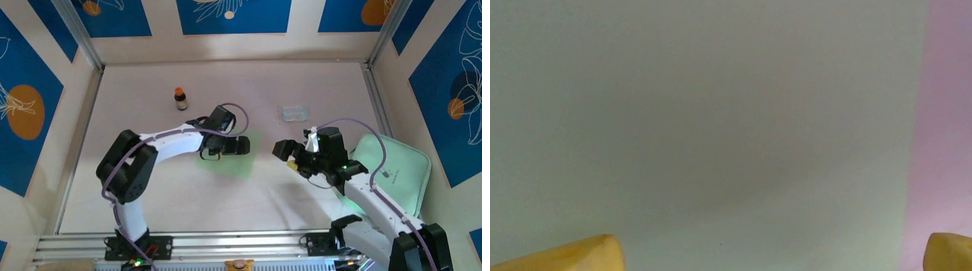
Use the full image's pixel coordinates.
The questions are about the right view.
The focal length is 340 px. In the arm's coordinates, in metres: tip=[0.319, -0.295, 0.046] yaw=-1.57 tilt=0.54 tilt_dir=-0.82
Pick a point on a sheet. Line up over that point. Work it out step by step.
Sheet: at (707, 91)
Where the gripper would land: (741, 218)
Error right in the image ≈ -0.011 m
Error up in the image ≈ 0.044 m
Image right, in the arm's axes = (cos(yaw), sin(yaw)) = (cos(-1.57), sin(-1.57)) = (0.001, -1.000)
Image up, in the arm's axes = (-sin(yaw), cos(yaw)) = (1.000, 0.001)
Move = error right * image right + error up * image up = -0.011 * (0.001, -1.000) + 0.044 * (1.000, 0.001) = (0.044, 0.011) m
Goal = tip + move = (0.319, -0.295) + (0.044, 0.011) = (0.363, -0.284) m
Length of the move = sqrt(0.044^2 + 0.011^2) = 0.045 m
Lined up before moving (within 0.02 m)? 0.045 >= 0.02, so no
